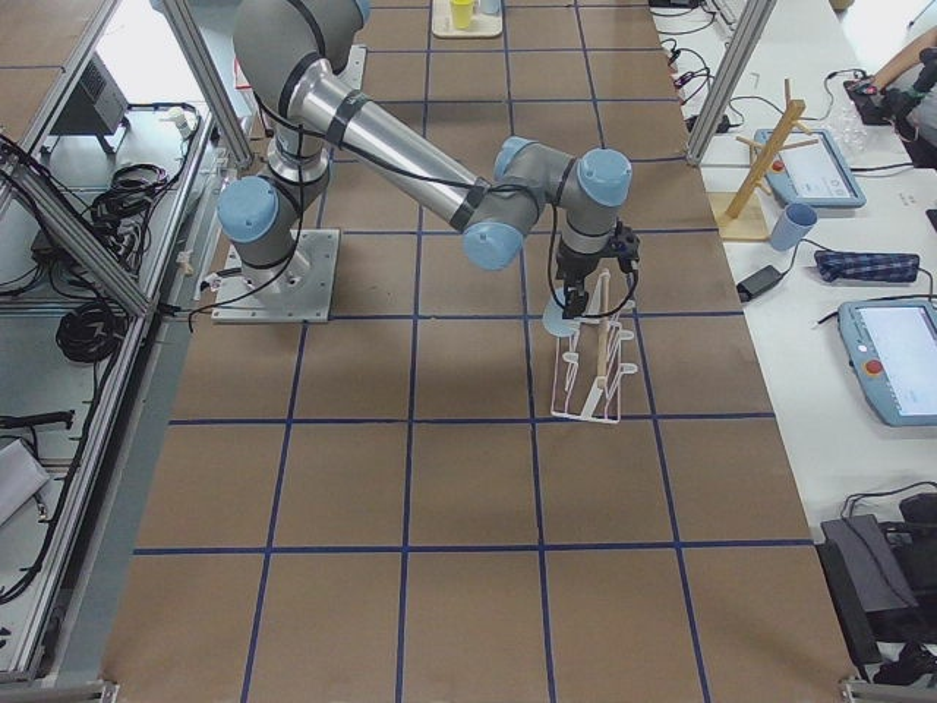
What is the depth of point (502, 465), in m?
1.016
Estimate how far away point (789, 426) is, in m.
1.127
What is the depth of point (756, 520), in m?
0.959
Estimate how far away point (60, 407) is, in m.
1.781
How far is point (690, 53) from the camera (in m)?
1.762
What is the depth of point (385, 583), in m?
0.916
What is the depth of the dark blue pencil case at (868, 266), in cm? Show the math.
Opposite edges: (817, 266), (918, 266)
Real size ≈ 23.6 cm
Size in pixels = 918 - 817 = 101 px
Focal length ≈ 540 px
Distance from the camera = focal length * real size / size in pixels = 540 * 23.6 / 101 = 126.2 cm
